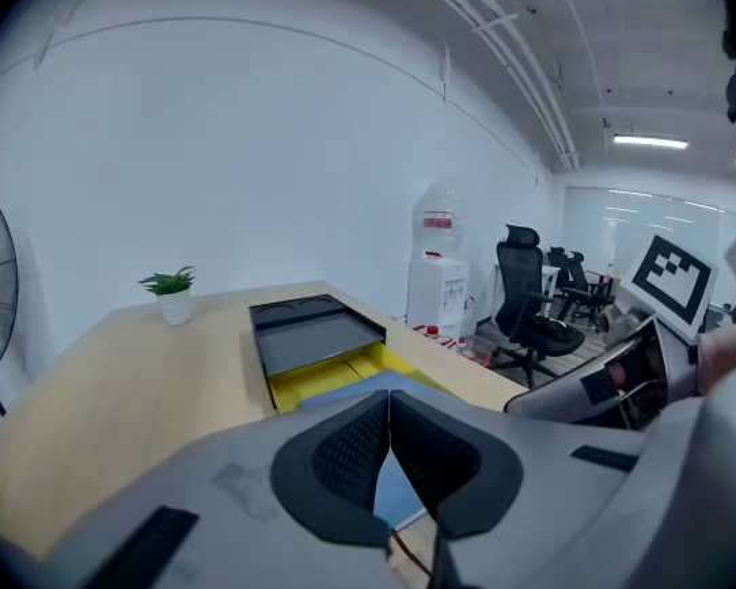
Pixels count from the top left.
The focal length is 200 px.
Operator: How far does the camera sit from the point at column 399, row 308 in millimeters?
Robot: 1398 mm
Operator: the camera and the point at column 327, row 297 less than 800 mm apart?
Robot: yep
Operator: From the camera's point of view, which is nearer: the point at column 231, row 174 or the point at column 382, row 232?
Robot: the point at column 231, row 174
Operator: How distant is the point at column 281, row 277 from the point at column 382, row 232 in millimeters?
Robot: 612 mm
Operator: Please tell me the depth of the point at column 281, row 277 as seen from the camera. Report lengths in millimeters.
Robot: 939 mm
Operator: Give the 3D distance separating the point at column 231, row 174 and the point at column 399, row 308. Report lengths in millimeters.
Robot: 1209 mm
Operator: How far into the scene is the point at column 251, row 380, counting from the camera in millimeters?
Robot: 313 mm
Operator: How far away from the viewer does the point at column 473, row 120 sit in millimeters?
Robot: 1353 mm
